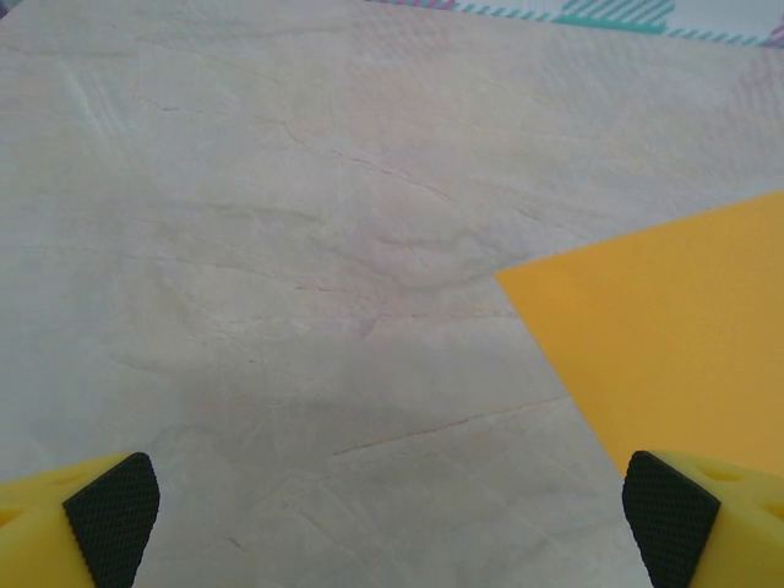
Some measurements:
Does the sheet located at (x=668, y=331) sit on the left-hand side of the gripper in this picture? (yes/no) no
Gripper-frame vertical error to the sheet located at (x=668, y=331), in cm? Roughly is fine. 3 down
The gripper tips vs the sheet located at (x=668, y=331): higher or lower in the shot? lower
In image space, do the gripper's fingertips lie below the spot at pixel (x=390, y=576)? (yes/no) no
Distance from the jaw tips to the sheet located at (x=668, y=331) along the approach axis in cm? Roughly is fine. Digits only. 11
